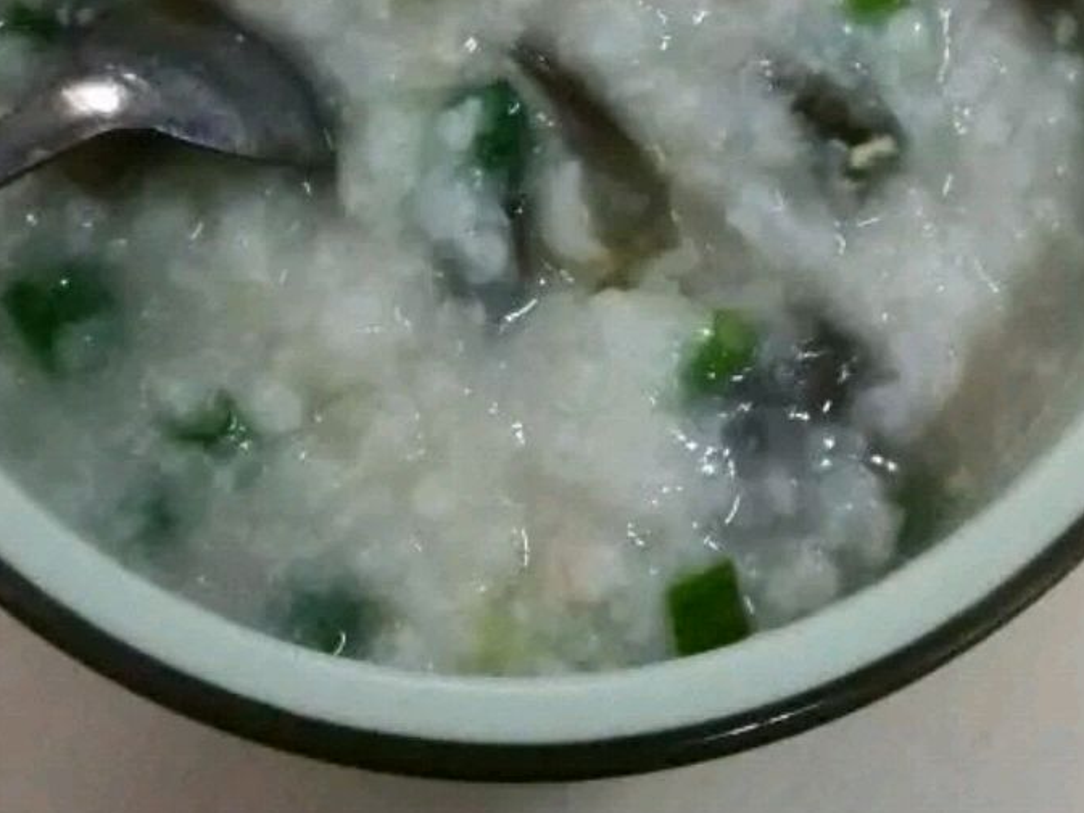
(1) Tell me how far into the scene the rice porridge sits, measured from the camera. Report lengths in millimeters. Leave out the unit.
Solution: 368
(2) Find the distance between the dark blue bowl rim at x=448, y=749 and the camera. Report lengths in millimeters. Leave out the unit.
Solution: 307
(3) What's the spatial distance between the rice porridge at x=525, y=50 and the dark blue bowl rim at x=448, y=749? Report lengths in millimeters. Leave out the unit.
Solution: 88
